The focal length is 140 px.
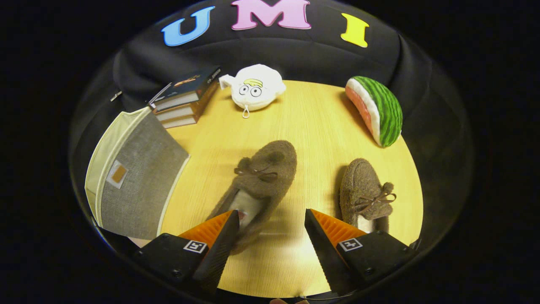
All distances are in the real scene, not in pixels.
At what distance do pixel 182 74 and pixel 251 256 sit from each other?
935mm

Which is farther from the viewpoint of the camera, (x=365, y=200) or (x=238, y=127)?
(x=238, y=127)

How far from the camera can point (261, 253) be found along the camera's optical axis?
0.574 ft

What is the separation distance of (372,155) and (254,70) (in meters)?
0.420

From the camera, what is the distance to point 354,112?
38.5 centimetres

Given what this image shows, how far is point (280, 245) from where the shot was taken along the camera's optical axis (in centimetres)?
18.2

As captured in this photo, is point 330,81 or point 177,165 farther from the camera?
point 330,81

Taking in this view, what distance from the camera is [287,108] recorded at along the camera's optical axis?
395mm

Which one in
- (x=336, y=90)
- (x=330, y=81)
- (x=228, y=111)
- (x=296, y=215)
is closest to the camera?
(x=296, y=215)

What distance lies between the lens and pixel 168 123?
0.333 meters

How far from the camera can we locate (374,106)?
0.865ft

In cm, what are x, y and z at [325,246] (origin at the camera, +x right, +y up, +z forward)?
(3.8, -7.4, 7.5)

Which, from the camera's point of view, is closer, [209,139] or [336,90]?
[209,139]

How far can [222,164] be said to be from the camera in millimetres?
283

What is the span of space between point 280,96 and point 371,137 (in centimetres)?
33.3

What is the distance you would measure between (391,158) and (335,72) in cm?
58.8

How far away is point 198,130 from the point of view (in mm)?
356

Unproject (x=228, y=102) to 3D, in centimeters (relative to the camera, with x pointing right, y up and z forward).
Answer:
(-16.1, 22.3, 43.5)

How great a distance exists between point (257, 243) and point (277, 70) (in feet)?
2.496

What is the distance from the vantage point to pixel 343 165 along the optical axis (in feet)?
0.880

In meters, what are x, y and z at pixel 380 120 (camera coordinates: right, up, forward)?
(0.270, 0.109, 0.262)

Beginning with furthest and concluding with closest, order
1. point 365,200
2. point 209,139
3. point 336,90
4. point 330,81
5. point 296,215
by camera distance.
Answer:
1. point 330,81
2. point 336,90
3. point 209,139
4. point 296,215
5. point 365,200

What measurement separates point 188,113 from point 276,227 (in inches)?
15.33
